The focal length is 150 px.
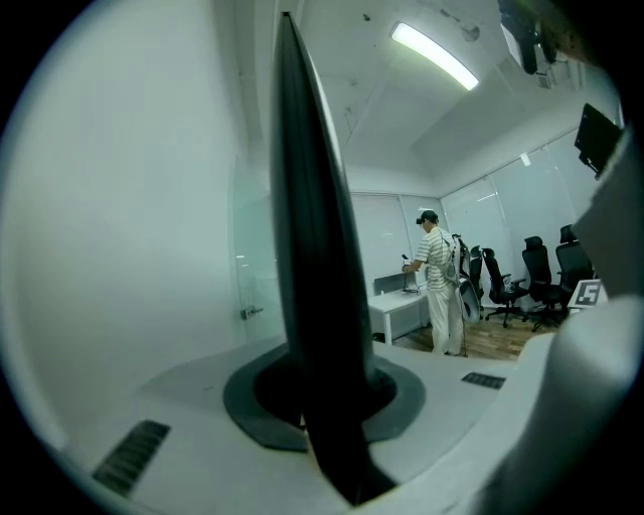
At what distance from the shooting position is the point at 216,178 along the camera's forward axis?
2.649 ft

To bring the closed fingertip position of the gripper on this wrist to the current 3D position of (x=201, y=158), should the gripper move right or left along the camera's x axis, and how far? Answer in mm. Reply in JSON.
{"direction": "left", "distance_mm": 647}

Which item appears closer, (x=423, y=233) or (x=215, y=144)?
(x=215, y=144)

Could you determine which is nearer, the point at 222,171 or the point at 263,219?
the point at 222,171

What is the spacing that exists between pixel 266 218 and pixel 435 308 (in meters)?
2.239

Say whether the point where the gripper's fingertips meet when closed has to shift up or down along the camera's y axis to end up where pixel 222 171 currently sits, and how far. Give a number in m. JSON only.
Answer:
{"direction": "up", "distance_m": 0.665}

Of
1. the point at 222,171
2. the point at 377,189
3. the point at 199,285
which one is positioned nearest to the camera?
the point at 199,285

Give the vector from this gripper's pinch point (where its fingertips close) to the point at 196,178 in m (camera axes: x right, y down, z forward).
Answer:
(-0.622, -0.434, 0.465)

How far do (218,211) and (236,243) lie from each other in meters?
0.282

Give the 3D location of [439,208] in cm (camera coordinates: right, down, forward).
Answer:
(241.7, -96.5, 258.9)

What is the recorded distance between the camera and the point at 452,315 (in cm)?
138.4

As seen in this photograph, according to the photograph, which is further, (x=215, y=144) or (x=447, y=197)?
(x=447, y=197)

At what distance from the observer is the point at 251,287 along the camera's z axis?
1.137 metres

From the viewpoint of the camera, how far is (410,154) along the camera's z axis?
260.7cm

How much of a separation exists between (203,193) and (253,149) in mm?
1819

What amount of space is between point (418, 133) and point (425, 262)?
9.204ft

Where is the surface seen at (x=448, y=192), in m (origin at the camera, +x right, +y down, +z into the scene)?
(2.545, -1.268, 2.395)

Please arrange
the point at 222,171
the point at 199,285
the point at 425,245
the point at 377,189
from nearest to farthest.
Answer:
the point at 199,285, the point at 222,171, the point at 425,245, the point at 377,189

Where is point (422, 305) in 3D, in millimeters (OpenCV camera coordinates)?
(1697, 840, 2221)

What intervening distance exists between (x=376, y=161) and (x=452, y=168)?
5.187ft

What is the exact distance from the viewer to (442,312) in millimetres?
1342

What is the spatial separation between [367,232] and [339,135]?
1.817 m

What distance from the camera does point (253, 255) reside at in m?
1.269

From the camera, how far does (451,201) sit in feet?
7.921

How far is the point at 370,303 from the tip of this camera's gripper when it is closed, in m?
1.871

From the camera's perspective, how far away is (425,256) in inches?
56.16

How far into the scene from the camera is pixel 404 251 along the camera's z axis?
2.275 m
